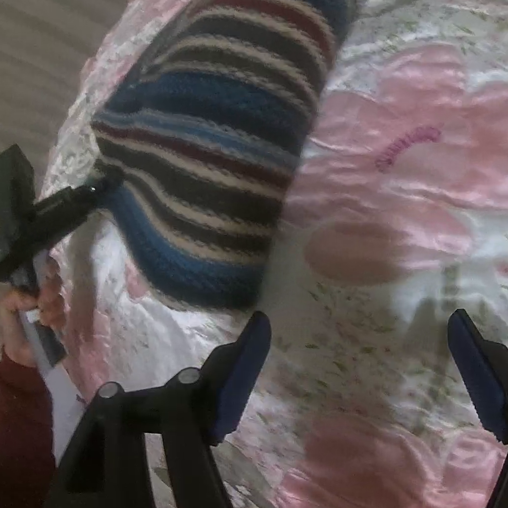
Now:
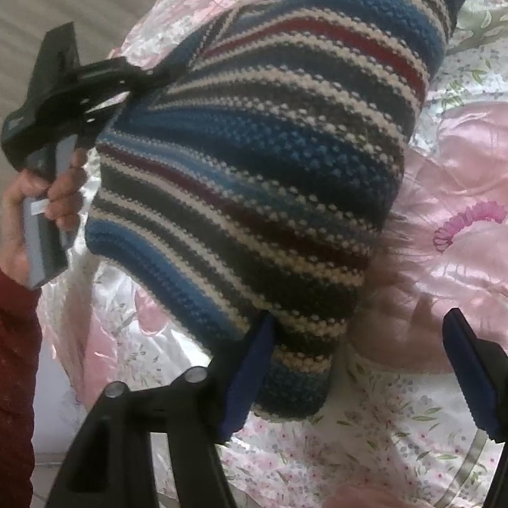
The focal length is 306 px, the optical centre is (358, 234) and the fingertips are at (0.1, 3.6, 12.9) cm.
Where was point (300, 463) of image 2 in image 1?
[277, 398]
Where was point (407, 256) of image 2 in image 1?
[354, 180]
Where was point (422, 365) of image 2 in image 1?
[379, 276]
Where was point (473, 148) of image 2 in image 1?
[407, 84]
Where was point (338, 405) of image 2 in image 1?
[304, 328]
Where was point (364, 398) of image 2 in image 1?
[328, 316]
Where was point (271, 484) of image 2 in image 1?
[253, 429]
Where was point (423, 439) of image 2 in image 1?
[389, 354]
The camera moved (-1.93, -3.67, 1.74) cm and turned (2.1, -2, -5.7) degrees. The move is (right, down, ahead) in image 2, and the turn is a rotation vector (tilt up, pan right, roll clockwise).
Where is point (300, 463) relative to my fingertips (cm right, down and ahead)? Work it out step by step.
Match in image 1: (277, 398)
Lens distortion: too large to triangulate
Depth ≈ 14.3 cm
Right of the camera ≈ -3.5 cm
Down from the camera ≈ 13.7 cm
From the fingertips = (right, down, depth) - fingertips = (-3.5, 13.7, 14.3) - (0.1, 3.6, 12.9) = (-3.6, 10.1, 1.4) cm
Between the fingers? no
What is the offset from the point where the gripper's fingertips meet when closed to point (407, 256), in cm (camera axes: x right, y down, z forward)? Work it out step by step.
Match in image 1: (354, 180)
Lens distortion: small
Without the rotation = (354, 180) rotated by (-2.1, 2, 5.7) degrees = (369, 192)
Disparity in y = 192 - 256 = -64 px
Pixels from centre = 192 - 234 = -42 px
Depth = (focal length · move down - pixels from centre · move ahead) / disparity = (306 · (-3.67) - (-42) · 1.74) / (-64) = (-1123.02 - (-73.08)) / (-64) = -1049.94 / (-64) = 16.4 cm
Right of the camera = (x - centre x) · depth / focal length = (407 - 358) · 16.4 / 306 = 2.6 cm
Down from the camera = (y - centre y) · depth / focal length = (256 - 234) · 16.4 / 306 = 1.2 cm
From the fingertips = (right, down, depth) - fingertips = (2.6, 1.2, 16.4) - (0.1, 3.6, 12.9) = (2.5, -2.4, 3.5) cm
Between the fingers? no
